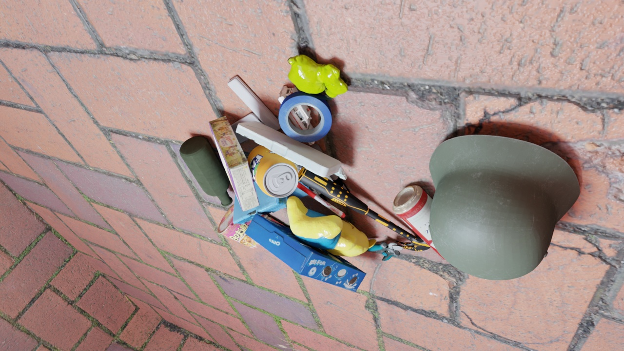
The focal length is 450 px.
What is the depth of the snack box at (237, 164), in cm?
93.2
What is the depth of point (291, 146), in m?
0.81
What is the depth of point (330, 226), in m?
0.94
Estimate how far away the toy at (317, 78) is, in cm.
71.7
